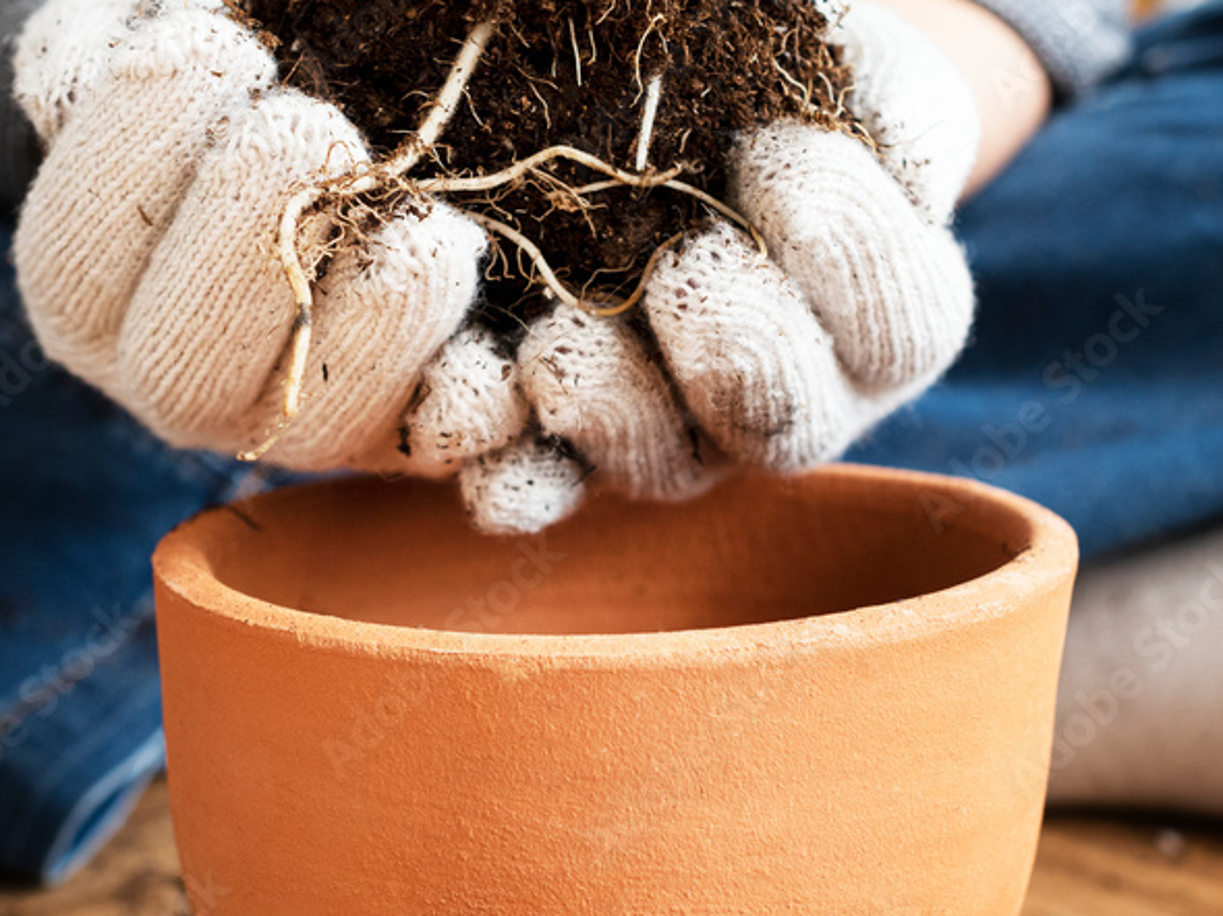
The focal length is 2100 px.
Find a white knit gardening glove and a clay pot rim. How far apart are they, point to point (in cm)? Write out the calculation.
White knit gardening glove: at (774, 311), depth: about 35.3 cm
Clay pot rim: at (670, 643), depth: about 32.7 cm
Difference across the image: about 5.6 cm
Depth difference = 35.3 - 32.7 = 2.6 cm
Total distance = sqrt(difference across the image^2 + depth difference^2) = sqrt(5.6^2 + 2.6^2) = 6.2 cm
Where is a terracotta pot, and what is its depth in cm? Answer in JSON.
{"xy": [610, 840], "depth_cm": 33.0}
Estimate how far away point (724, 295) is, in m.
0.352
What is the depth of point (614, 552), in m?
0.448
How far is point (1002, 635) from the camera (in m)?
0.349
